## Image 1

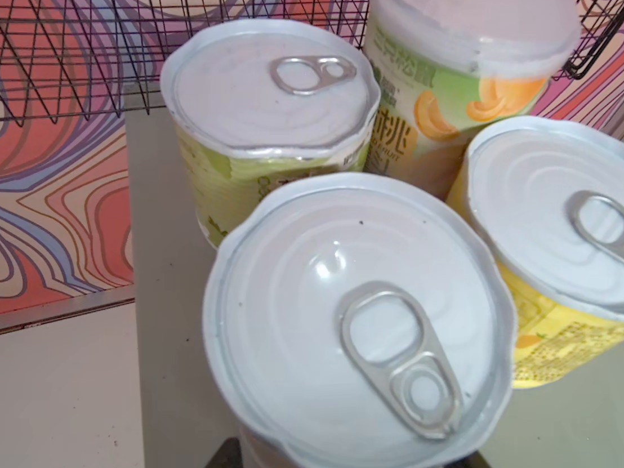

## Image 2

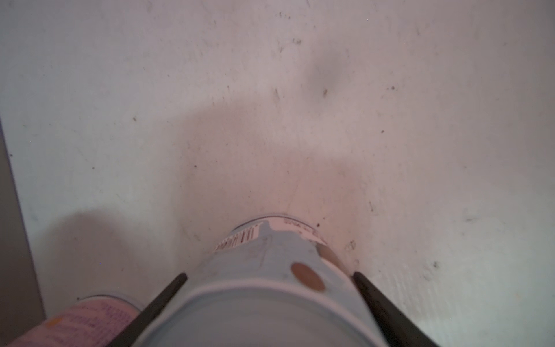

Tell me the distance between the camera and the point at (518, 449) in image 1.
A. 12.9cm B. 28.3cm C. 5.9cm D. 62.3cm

A.

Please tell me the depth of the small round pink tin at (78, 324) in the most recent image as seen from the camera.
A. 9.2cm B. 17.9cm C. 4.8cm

A.

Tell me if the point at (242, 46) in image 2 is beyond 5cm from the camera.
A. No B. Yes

B.

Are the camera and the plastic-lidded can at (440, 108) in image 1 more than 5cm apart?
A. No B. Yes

B.

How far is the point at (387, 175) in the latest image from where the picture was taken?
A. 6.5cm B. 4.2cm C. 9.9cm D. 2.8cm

C.

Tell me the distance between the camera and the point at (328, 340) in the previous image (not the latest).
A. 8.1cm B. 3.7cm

A.

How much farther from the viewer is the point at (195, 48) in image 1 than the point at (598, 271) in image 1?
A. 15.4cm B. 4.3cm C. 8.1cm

B.

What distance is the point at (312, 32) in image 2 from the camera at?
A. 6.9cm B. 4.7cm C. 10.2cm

C.

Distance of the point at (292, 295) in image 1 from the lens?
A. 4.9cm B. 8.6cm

B.

